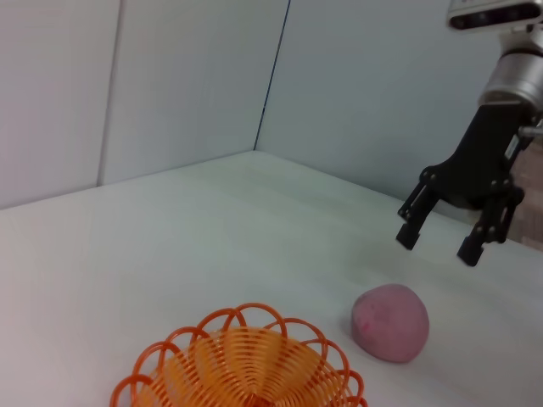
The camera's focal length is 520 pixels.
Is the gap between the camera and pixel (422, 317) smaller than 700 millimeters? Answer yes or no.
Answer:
Yes.
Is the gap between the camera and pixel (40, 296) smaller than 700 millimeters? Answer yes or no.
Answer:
Yes.
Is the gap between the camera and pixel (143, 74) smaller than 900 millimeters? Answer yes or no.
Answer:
Yes.
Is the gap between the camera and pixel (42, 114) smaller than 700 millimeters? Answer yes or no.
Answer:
Yes.
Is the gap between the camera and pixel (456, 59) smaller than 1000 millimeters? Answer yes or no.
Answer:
Yes.
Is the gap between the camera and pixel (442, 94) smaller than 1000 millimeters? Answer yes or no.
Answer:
Yes.
